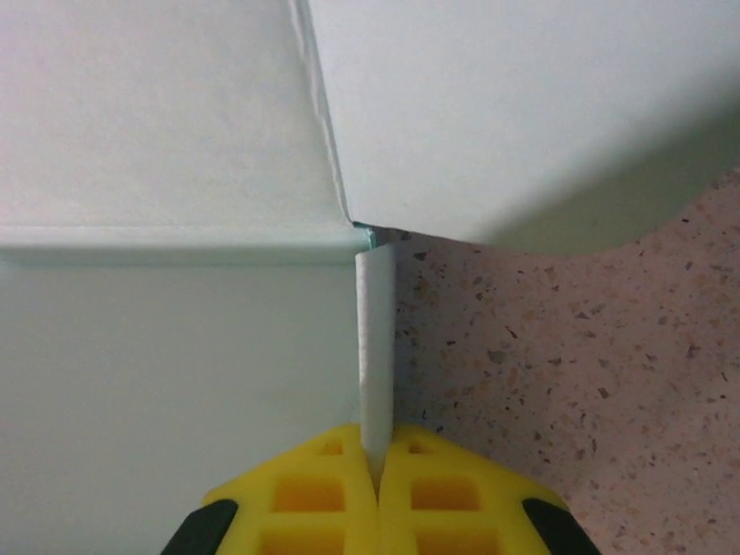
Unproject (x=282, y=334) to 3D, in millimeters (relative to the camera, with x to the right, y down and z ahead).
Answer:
(-24, 14, 121)

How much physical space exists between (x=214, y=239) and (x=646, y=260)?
0.358ft

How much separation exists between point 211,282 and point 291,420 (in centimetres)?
4.3

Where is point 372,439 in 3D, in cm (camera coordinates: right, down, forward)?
(0.0, 2.9, 8.2)

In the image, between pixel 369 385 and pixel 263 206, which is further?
pixel 263 206

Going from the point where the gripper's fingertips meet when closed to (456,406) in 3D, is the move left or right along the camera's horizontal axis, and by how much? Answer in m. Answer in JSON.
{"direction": "right", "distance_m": 0.021}

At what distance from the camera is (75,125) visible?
12.0 centimetres

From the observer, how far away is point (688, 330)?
11.0cm

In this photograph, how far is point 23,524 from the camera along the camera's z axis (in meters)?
0.129

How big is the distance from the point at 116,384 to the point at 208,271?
1.63 inches

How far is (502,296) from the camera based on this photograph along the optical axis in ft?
0.381

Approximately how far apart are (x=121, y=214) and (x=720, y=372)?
157 millimetres

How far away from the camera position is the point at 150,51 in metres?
0.120

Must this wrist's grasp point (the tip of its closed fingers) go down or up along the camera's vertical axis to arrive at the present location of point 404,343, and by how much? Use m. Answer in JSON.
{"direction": "up", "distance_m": 0.018}

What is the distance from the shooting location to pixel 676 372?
0.361ft

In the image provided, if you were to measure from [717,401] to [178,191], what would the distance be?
146 millimetres

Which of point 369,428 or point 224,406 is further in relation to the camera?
point 224,406

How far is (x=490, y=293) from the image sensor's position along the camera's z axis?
0.383 feet

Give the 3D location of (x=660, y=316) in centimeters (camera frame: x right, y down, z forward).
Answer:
(7.1, 0.8, 11.1)

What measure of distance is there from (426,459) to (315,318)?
5.5 centimetres

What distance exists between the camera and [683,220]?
4.32 inches

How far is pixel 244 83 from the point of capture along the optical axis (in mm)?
119

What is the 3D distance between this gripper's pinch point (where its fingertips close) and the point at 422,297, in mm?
42

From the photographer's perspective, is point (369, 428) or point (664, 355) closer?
point (369, 428)

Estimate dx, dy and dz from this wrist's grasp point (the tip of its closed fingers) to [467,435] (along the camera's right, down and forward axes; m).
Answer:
(0.024, 0.005, 0.025)
